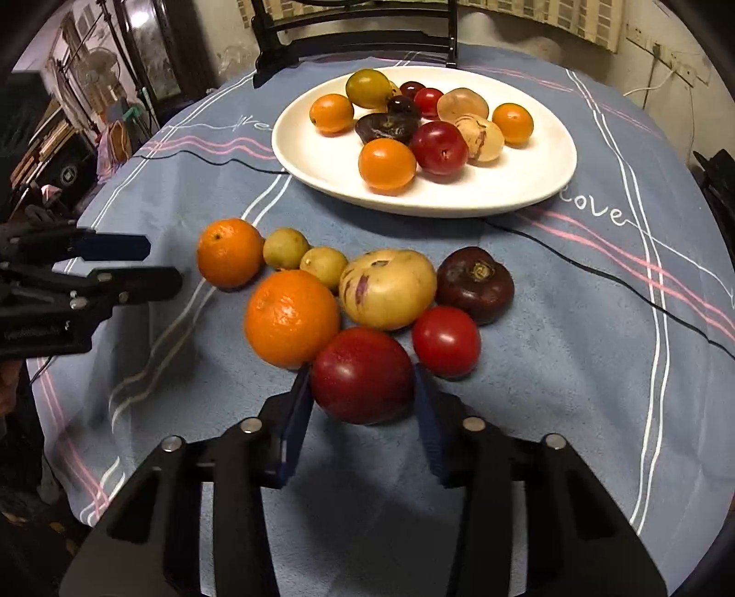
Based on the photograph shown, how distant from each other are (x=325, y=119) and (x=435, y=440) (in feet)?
0.784

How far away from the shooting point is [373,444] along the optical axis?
0.115 meters

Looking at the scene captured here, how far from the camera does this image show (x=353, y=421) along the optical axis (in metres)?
0.103

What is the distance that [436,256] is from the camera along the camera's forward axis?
15.6 centimetres

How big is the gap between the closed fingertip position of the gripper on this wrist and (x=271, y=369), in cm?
5.0

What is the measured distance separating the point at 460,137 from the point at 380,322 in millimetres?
131

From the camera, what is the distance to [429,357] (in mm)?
113

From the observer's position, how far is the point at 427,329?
4.52 inches

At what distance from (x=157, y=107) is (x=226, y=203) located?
185.1cm

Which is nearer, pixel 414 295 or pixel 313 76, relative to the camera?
pixel 414 295

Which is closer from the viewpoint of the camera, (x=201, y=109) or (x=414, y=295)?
(x=414, y=295)

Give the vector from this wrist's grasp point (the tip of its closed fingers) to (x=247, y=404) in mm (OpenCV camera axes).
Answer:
(-61, 18, 1)

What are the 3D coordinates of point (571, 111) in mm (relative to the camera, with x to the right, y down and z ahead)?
(260, -236, 219)

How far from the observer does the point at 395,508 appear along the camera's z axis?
9.9 centimetres

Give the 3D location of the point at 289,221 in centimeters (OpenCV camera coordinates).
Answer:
(-5.2, -5.5, 18.8)

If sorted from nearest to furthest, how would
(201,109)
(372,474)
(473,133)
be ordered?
1. (372,474)
2. (473,133)
3. (201,109)

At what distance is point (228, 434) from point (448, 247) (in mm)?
143

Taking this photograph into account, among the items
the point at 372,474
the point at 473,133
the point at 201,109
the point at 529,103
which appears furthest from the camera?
the point at 201,109

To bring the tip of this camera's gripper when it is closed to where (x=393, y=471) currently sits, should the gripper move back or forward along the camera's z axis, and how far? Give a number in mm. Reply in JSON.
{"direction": "back", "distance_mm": 21}

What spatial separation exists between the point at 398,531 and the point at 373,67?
1.715 ft

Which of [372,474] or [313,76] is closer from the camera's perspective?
[372,474]

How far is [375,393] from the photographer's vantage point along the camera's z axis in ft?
0.326

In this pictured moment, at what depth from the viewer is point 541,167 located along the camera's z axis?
0.544ft

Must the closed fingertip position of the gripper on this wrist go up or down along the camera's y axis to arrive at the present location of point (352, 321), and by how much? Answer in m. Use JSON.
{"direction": "up", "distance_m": 0.026}

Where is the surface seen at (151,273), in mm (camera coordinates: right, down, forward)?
(-104, -13, 110)

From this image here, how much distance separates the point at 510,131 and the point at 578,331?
165 mm

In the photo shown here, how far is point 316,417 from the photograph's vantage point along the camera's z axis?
0.409 feet
